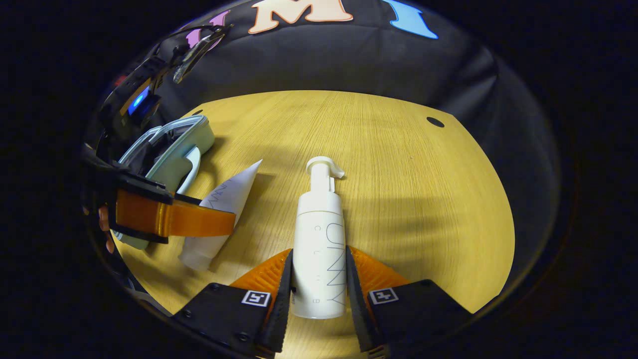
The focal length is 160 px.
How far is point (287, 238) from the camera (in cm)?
16.6
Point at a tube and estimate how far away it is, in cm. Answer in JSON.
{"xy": [235, 193], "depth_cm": 16.3}
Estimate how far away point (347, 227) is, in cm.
17.0
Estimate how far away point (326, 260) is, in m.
0.110
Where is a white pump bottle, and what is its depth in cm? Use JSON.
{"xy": [319, 249], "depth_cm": 11.6}
